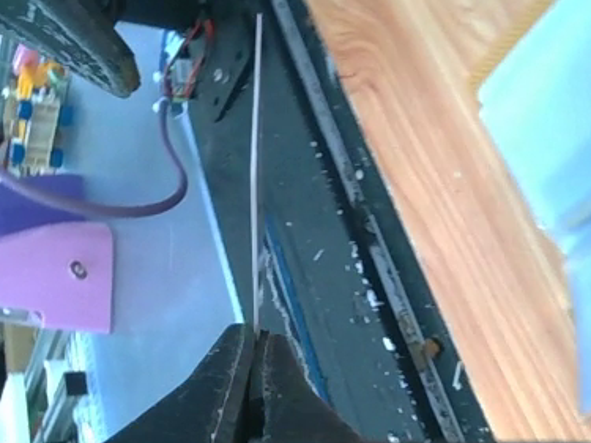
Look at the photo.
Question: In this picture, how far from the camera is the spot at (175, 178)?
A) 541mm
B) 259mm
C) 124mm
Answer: A

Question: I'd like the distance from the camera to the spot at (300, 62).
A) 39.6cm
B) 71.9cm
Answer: A

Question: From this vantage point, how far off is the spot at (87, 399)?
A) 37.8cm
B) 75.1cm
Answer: B

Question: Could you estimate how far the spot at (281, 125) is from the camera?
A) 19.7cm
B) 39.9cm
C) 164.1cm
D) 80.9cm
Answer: B

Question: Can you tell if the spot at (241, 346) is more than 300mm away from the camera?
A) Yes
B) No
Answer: B

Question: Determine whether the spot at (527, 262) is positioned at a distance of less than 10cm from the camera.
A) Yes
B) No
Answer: B

